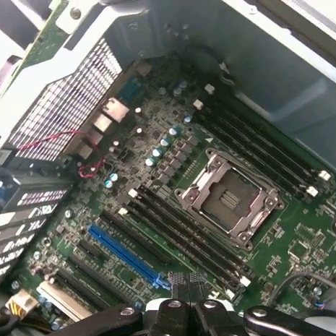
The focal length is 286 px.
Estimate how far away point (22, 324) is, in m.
0.303
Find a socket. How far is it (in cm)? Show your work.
Location: (229, 199)
Edges: (197, 176), (263, 221)
Span in pixels = sqrt((263 - 197)^2 + (221 - 176)^2) = 80 px
True span: about 8.6 cm
Distance from the camera = focal length * true span / span in pixels = 286 * 8.6 / 80 = 30.7 cm
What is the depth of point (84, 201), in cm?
32.0
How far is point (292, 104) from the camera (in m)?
0.246
